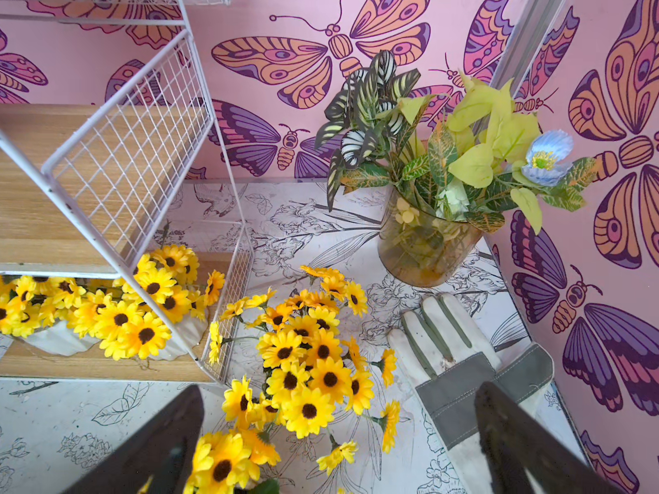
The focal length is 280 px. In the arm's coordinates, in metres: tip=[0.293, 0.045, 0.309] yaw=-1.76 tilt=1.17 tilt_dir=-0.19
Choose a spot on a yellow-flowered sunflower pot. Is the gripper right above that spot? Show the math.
Yellow-flowered sunflower pot: pixel (305, 363)
Where the gripper would land: (337, 458)
Offset right in the image: about -0.030 m
Offset up in the image: about 0.061 m
Image right, in the arm's axes = (cos(yaw), sin(yaw)) = (cos(-1.76), sin(-1.76)) = (-0.188, -0.982)
Image up, in the arm's axes = (-sin(yaw), cos(yaw)) = (0.982, -0.188)
Move = offset right * image right + offset up * image up = -0.030 * (-0.188, -0.982) + 0.061 * (0.982, -0.188) = (0.066, 0.018) m
New position = tip + move = (0.293, 0.045) + (0.066, 0.018) = (0.359, 0.063) m
Length of the move = sqrt(0.066^2 + 0.018^2) = 0.068 m
Lined up (within 0.02 m)? 0.068 >= 0.02, so no
